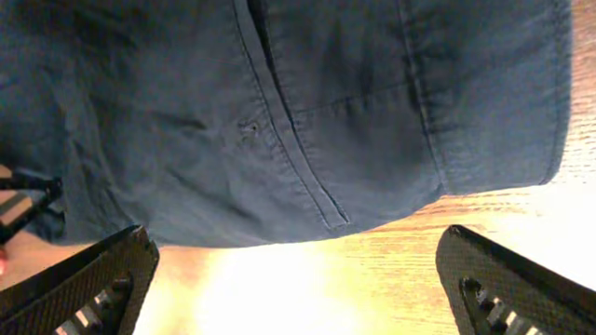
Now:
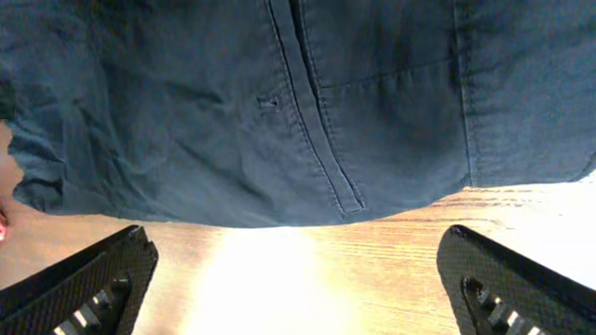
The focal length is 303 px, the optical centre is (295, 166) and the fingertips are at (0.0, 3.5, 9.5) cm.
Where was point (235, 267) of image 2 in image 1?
[233, 286]
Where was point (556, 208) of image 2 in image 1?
[535, 210]
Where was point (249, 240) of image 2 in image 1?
[246, 258]
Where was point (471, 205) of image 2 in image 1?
[453, 211]
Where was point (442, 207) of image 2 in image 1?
[426, 215]
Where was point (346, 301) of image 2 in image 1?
[345, 313]
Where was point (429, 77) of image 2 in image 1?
[391, 99]
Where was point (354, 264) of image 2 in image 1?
[348, 276]
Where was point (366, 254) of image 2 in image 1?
[359, 265]
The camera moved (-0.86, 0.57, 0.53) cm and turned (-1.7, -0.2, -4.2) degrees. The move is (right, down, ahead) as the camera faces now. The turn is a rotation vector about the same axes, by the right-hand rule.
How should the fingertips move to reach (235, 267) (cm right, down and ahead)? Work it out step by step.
In image 1: (233, 286)
Lens distortion: small
Without the rotation = (233, 286) rotated by (1.7, 0.2, 4.2) degrees = (227, 271)
Parallax in x = 227 - 235 = -8 px, too small to triangulate
Depth ≈ 29.2 cm
Right of the camera = (x - centre x) * depth / focal length = (235 - 295) * 29.2 / 303 = -5.8 cm
Down from the camera = (y - centre y) * depth / focal length = (267 - 166) * 29.2 / 303 = 9.7 cm
Offset = (right, down, depth) - fingertips = (-5.8, 9.7, 29.2) - (0.0, 3.5, 9.5) = (-5.8, 6.2, 19.7) cm
Between the fingers? no
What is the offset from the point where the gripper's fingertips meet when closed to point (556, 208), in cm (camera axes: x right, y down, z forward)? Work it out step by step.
In image 1: (535, 210)
Lens distortion: small
Without the rotation = (535, 210) rotated by (1.7, 0.2, 4.2) degrees = (532, 218)
Parallax in x = 532 - 556 = -24 px
Pixels from centre = 532 - 295 = 237 px
Depth = (focal length * move right - pixels from centre * move ahead) / parallax = (303 * (-0.86) - 237 * 0.53) / (-24) = (-260.58 - 125.61) / (-24) = -386.19 / (-24) = 16.1 cm
Right of the camera ≈ 14.1 cm
Down from the camera ≈ 2.3 cm
Offset = (right, down, depth) - fingertips = (14.1, 2.3, 16.1) - (0.0, 3.5, 9.5) = (14.1, -1.2, 6.6) cm
Between the fingers? no
